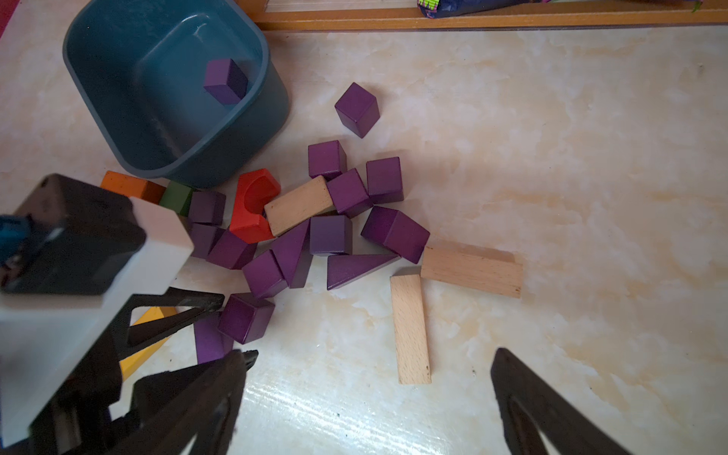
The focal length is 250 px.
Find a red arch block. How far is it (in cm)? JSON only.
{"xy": [254, 205], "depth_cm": 24.2}
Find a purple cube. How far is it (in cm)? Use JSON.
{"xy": [245, 317], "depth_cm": 21.1}
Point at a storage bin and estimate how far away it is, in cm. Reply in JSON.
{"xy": [99, 99], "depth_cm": 25.5}
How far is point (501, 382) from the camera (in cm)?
9.1
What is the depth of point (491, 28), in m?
0.259
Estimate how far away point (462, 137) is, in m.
0.241
